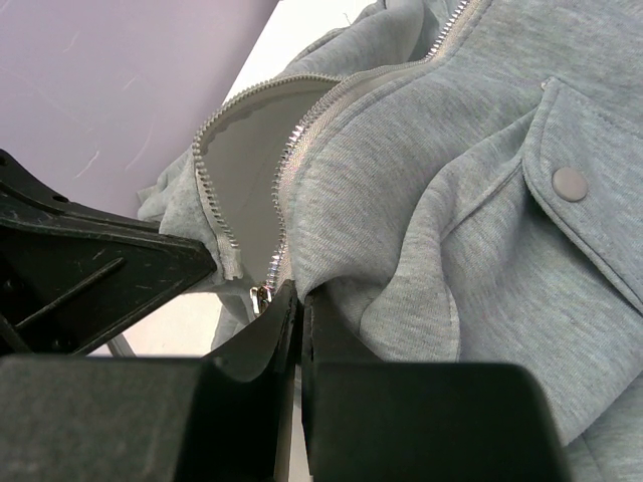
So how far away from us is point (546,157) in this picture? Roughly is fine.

16cm

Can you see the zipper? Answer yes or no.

yes

